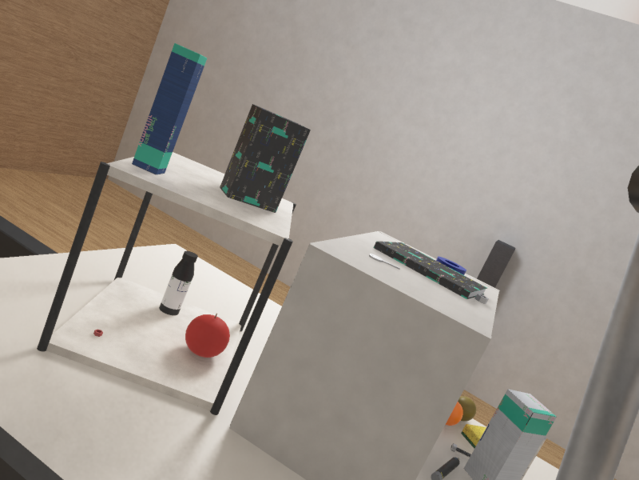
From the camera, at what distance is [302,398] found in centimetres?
82.2

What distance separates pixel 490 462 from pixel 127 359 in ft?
2.280

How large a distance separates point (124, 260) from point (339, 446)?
0.653 meters

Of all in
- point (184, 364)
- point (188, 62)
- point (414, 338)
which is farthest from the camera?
point (184, 364)

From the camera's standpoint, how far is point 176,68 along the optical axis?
831mm

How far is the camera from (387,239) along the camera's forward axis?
1.163 m

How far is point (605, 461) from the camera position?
65.4cm

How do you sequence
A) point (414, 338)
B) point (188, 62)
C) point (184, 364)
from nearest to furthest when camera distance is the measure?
point (414, 338), point (188, 62), point (184, 364)

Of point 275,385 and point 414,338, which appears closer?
point 414,338

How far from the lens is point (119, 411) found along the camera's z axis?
795mm

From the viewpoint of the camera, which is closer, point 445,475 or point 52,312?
point 52,312

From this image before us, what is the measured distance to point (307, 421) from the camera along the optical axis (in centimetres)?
82.1

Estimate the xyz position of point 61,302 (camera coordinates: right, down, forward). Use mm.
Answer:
(-405, 97, 837)

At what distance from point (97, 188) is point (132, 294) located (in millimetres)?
401

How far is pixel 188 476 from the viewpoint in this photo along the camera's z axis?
0.729m

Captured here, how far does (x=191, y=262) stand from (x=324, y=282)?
416mm

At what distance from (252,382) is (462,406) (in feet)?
2.032

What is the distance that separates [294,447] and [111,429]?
27.2cm

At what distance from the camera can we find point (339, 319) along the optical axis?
79.3 centimetres

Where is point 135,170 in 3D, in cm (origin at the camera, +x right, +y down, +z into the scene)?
(-28.9, -11.0, 83.8)

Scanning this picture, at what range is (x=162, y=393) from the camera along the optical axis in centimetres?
88.2

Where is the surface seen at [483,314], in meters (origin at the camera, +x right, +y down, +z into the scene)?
(0.263, 0.118, 0.854)
